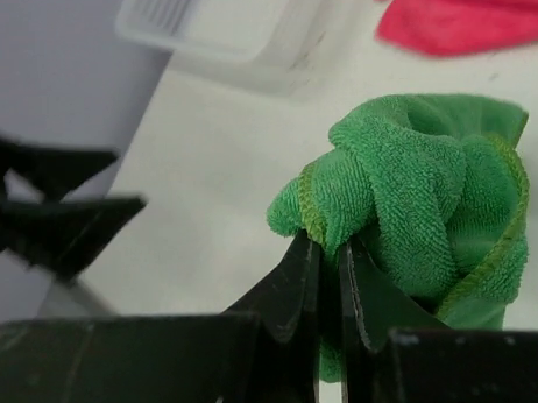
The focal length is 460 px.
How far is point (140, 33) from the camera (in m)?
0.71
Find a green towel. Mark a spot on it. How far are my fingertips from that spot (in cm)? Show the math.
Where the fingertips would meet: at (331, 233), depth ≈ 14.9 cm
Green towel: at (423, 174), depth ≈ 13.1 cm
Ahead = object depth - fingertip depth = 13.1 - 14.9 = -1.8 cm
Right of the fingertips ≈ 2.7 cm
Down from the fingertips ≈ -1.9 cm
Straight-line distance = sqrt(ahead^2 + right^2 + down^2) = sqrt((-1.8)^2 + 2.7^2 + (-1.9)^2) = 3.8 cm
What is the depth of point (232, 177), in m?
0.67
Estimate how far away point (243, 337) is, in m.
0.04
